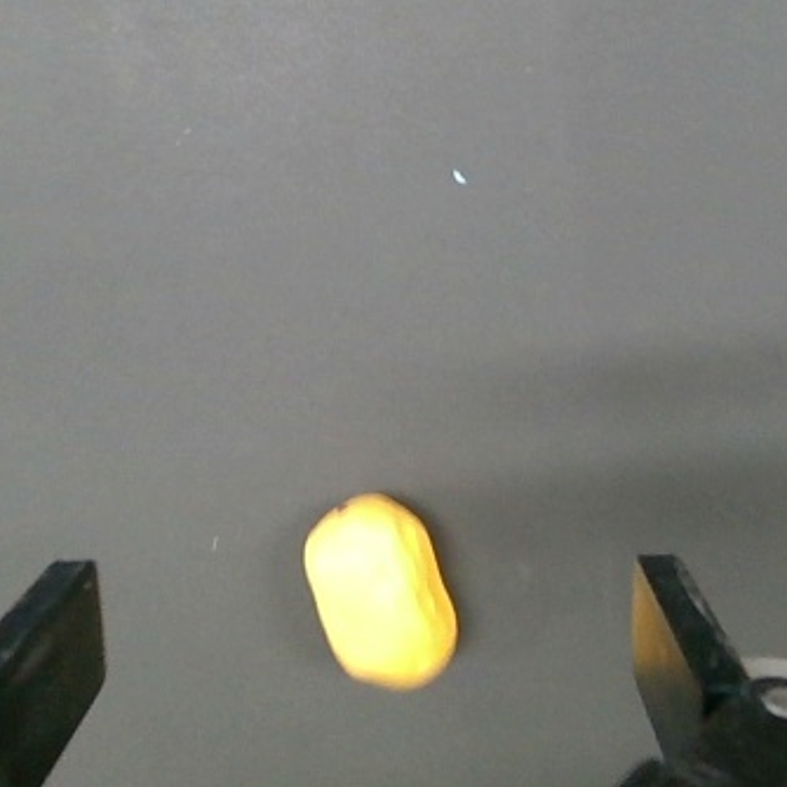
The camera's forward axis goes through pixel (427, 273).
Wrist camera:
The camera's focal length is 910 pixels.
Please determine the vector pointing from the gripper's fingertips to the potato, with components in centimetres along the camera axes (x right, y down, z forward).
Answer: (-0.9, 9.4, 25.8)
